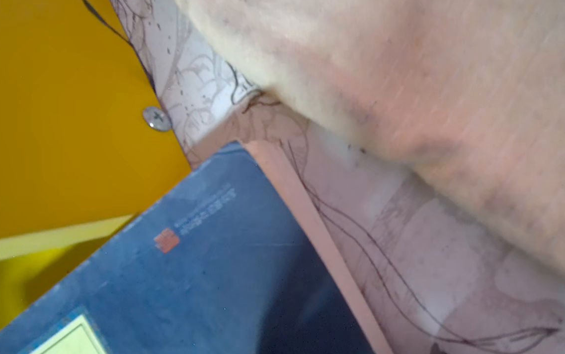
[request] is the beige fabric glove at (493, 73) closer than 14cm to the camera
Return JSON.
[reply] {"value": true}
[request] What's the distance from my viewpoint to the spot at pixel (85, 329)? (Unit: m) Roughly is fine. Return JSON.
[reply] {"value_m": 0.12}
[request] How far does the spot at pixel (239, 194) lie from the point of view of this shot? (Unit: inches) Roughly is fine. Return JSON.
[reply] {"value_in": 4}
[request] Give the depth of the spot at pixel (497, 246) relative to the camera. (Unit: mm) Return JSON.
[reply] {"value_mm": 78}
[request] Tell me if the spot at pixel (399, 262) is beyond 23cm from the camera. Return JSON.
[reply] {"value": false}
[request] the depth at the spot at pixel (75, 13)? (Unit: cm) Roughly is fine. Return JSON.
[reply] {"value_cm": 14}
